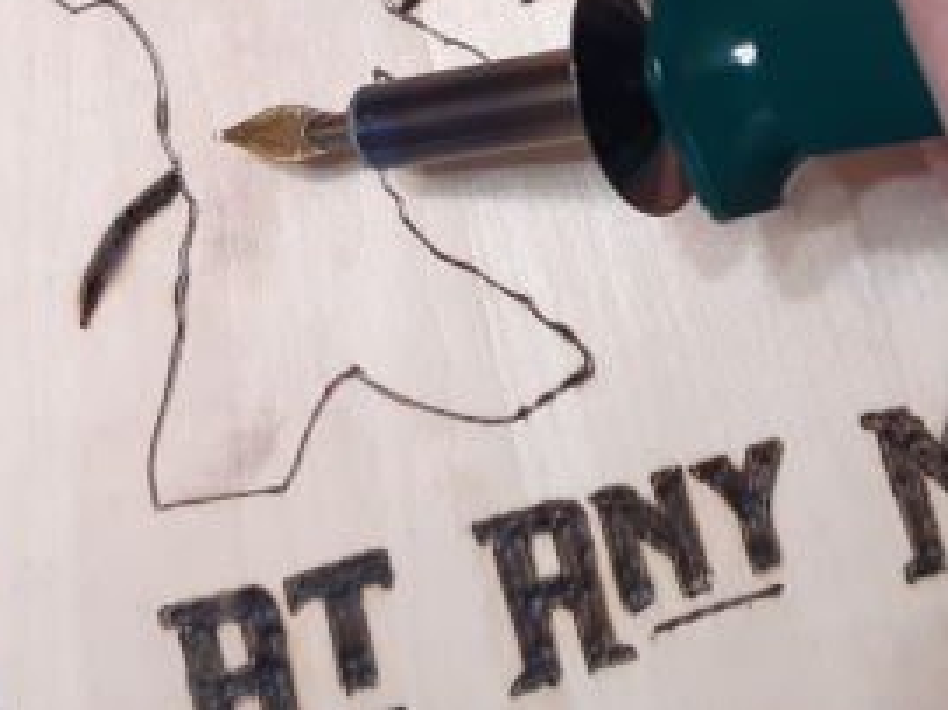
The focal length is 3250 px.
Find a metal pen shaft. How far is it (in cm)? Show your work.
Position in the image: (467, 113)
Edge pixels: (348, 127), (575, 99)
Apparent span = sqrt((575 - 348)**2 + (127 - 99)**2) = 229 px
True span ~ 2.8 cm
Distance from the camera = focal length * true span / apparent span = 3250 * 2.8 / 229 = 39.7 cm
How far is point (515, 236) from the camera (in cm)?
42.0
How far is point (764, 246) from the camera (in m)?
0.43
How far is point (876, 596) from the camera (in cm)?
41.9
